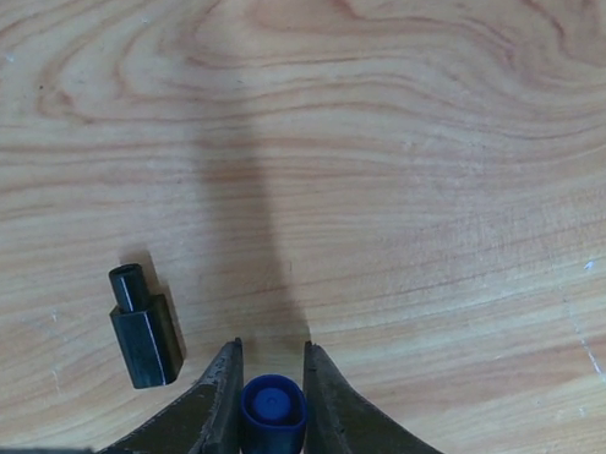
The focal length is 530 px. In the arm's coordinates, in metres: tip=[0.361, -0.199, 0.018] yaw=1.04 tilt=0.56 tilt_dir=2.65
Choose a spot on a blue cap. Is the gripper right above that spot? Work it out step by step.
Blue cap: pixel (272, 397)
Going straight down, the gripper lands at: (275, 354)
Offset right in the image: about 0.000 m
Offset up in the image: about 0.001 m
Image right, in the arm's axes = (cos(yaw), sin(yaw)) = (cos(1.04), sin(1.04)) = (0.506, 0.862)
Image up, in the arm's axes = (-sin(yaw), cos(yaw)) = (-0.862, 0.506)
Move = offset right * image right + offset up * image up = 0.000 * (0.506, 0.862) + 0.001 * (-0.862, 0.506) = (-0.001, 0.001) m
Target = tip + move = (0.361, -0.199) + (-0.001, 0.001) = (0.360, -0.198) m
Distance to move = sqrt((-0.001)^2 + 0.001^2) = 0.001 m
Lined up (within 0.02 m)? 0.001 < 0.02, so yes
